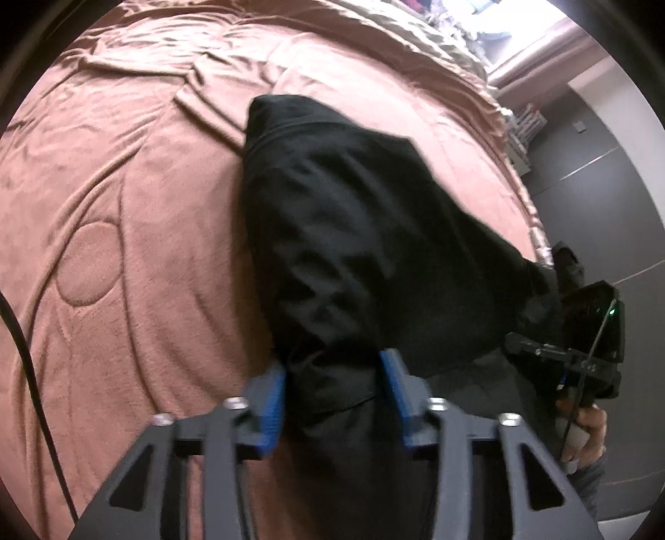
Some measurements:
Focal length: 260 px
Range to the pink plush bedspread at (125, 249) (millimeters)? Just the number.
106

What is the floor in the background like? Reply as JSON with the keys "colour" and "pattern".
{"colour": "grey", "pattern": "large tiles with pale lines between them"}

For this image, determine the depth of pixel (323, 94). Measure in millimeters. Just the number.
241

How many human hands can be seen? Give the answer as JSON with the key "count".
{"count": 1}

Find the distance between the point at (366, 249) and the camera. Measure in millimeters. Just the number.
130

How far does the camera sit from pixel (209, 103) (millimeters)? Just the number.
162

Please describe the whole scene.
A gripper with dark jaws and blue tips is reaching over a piece of black cloth spread on a soft, wrinkled pink cover. On the right, a hand holds another dark device that is up against the cloth. A grey tiled floor shows beyond the cover.

